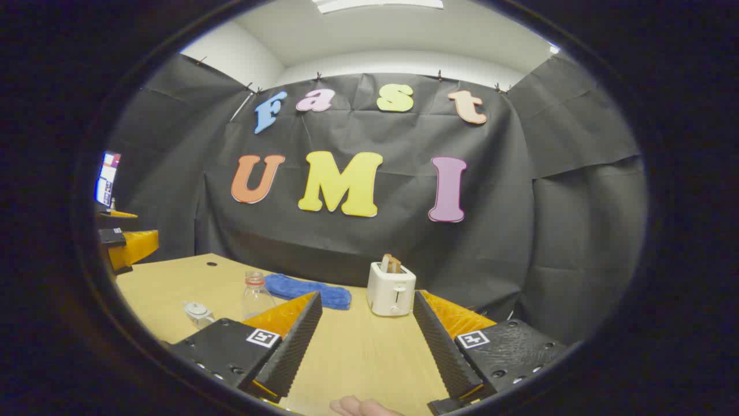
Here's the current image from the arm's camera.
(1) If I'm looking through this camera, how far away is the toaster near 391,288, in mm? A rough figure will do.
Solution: 486 mm
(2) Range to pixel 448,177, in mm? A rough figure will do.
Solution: 668 mm
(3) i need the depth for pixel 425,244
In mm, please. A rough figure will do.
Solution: 697 mm
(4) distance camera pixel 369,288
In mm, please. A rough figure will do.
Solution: 621 mm
